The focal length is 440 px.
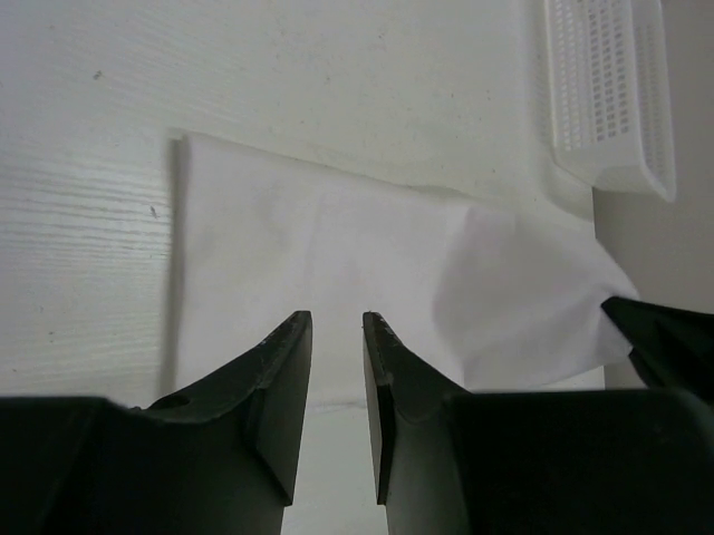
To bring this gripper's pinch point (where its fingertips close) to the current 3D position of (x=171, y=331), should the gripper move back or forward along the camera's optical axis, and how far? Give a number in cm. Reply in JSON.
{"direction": "forward", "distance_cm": 6.1}

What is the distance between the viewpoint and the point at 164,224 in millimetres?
212

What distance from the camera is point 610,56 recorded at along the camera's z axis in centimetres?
51.3

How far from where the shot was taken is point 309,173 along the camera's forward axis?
27.8 cm

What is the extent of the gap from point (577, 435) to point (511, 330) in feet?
1.10

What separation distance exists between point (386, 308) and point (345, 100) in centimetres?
15.1

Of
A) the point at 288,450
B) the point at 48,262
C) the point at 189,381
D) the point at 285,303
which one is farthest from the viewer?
the point at 285,303

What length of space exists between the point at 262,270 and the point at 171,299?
5.4 cm

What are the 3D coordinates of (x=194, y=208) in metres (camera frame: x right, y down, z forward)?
(-0.079, -0.033, 0.223)

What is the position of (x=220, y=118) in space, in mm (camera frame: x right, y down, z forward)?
(-70, -85, 237)

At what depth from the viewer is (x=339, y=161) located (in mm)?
298

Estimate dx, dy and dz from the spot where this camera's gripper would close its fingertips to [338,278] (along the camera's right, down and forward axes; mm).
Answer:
(-2, -14, 140)

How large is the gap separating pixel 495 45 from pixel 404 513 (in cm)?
52.5

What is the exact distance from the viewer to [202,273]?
8.79 inches

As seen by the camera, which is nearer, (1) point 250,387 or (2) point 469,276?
(1) point 250,387

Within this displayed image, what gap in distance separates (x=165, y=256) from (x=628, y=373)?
2.386 ft

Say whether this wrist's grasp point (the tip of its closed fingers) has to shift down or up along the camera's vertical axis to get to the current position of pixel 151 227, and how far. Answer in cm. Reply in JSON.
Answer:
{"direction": "up", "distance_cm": 3.9}

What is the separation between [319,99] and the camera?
0.29 metres

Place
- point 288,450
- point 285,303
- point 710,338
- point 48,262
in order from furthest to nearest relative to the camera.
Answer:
point 710,338
point 285,303
point 48,262
point 288,450

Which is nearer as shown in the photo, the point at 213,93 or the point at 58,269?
the point at 58,269

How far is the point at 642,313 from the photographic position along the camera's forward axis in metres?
0.31

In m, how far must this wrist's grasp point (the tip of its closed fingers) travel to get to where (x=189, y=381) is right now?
0.11

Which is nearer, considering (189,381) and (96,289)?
(96,289)

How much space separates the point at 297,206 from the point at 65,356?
0.478 feet

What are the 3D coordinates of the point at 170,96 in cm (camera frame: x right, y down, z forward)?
(-9.0, -9.0, 21.8)

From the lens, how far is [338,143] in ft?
0.98

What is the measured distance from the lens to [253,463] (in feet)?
0.24
